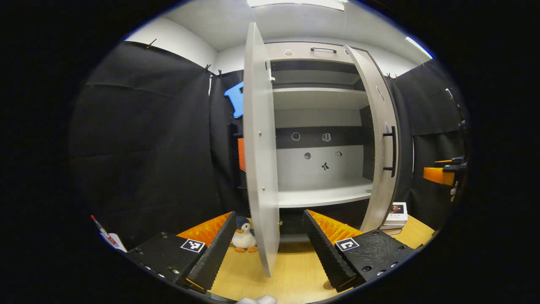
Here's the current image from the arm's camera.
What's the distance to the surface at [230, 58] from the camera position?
1349 mm
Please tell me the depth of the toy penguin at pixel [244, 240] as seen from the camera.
520 mm
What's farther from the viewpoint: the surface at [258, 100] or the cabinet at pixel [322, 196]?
the cabinet at pixel [322, 196]
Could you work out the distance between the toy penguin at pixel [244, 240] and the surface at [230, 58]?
2162 mm
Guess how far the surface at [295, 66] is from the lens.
440 mm
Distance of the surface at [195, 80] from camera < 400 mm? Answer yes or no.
no
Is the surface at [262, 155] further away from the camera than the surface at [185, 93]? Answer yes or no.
no
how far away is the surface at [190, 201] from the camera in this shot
730 mm
